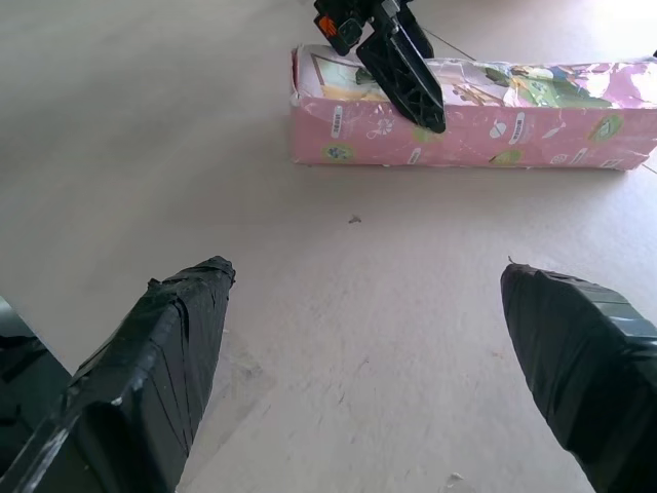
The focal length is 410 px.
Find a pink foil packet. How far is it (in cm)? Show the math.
Position in the image: (514, 115)
Edges: (472, 166), (474, 62)
Size in pixels = sqrt((474 - 472)^2 + (166 - 62)^2) = 104 px
True size: about 6.6 cm
Depth = focal length * true size / size in pixels = 410 * 6.6 / 104 = 26.0 cm
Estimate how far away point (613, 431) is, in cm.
6.3
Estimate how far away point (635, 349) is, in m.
0.061
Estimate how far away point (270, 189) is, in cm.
25.0
